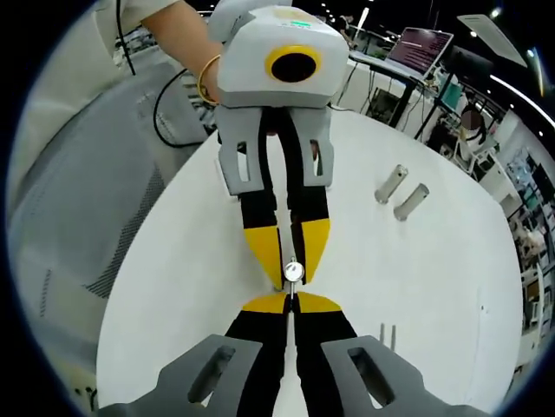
Q1. How far does the camera sit from the spot at (304, 251)?
A1. ~11.7 cm

Q2. What depth does the camera see the spot at (295, 223) at?
A2. ~12.2 cm

Q3. The spot at (381, 288): less than 10 cm from camera? Write 1 for yes and 0 for no.
A3. 0

Q4. Let me know the depth of the spot at (349, 103).
A4. ~165.9 cm

Q5. how far the spot at (150, 126) from the spot at (381, 288)
A5. ~37.5 cm

